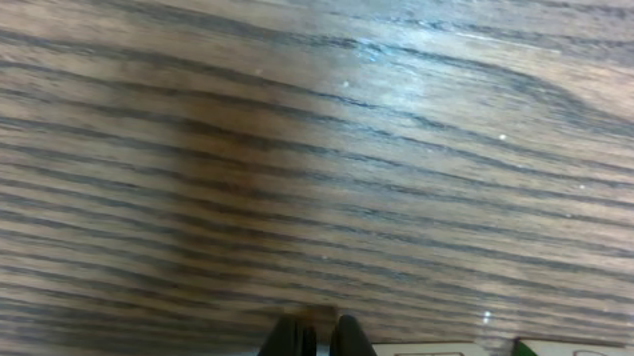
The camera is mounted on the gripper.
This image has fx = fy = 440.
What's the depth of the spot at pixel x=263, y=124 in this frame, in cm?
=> Approximately 9.4 cm.
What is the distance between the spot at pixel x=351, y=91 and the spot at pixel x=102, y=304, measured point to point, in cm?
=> 7.4 cm or so.
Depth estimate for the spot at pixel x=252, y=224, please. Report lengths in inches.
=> The depth is 3.8 in.
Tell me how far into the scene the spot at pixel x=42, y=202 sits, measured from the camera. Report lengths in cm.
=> Roughly 9.2 cm from the viewpoint.
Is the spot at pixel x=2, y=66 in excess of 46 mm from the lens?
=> Yes.
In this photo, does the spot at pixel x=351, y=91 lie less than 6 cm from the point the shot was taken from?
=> No.
